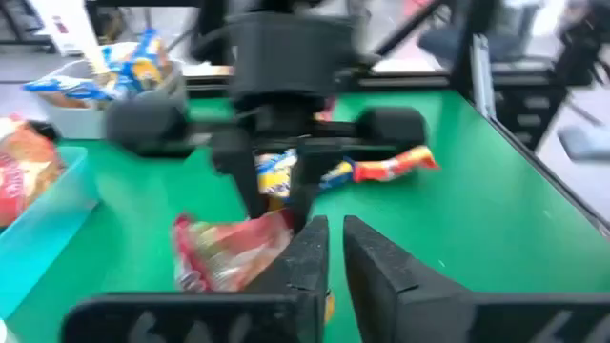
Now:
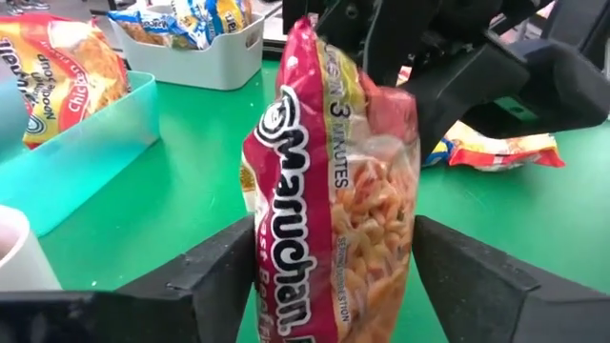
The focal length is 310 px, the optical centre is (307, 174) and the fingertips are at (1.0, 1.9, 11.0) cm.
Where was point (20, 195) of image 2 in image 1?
out of view
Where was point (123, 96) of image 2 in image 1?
[59, 176]
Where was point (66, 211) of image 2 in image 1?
[24, 290]
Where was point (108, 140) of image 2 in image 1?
[51, 216]
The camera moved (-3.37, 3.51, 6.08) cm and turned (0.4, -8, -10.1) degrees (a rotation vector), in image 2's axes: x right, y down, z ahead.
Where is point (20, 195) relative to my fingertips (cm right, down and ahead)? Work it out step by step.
In image 1: out of view, so can't triangulate
Estimated depth ≈ 20.5 cm
Right of the camera ≈ -19.3 cm
Down from the camera ≈ 1.4 cm
From the fingertips = (right, down, depth) − fingertips = (-19.3, 1.4, 20.5) − (1.0, 1.9, 11.0) = (-20.3, -0.5, 9.5) cm
Would the fingertips close on that exact spot? no
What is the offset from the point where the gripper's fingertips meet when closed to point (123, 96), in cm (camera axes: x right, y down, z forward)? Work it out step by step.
In image 1: (59, 176)
Lens distortion: small
Without the rotation = (59, 176) rotated by (-0.4, 8, 10.1) degrees = (126, 142)
Disparity in y = 142 − 96 = 46 px
Pixels from centre = 142 − 174 = -32 px
Depth = (focal length × move down − pixels from centre × move ahead) ÷ disparity = (310 × 3.51 − (-32) × 6.08) ÷ 46 = (1088.1 − (-194.56)) ÷ 46 = 1282.66 ÷ 46 = 27.9 cm
Right of the camera ≈ -16.8 cm
Down from the camera ≈ -7.1 cm
From the fingertips = (right, down, depth) − fingertips = (-16.8, -7.1, 27.9) − (1.0, 1.9, 11.0) = (-17.8, -9.0, 16.9) cm
Would the fingertips close on that exact spot? no
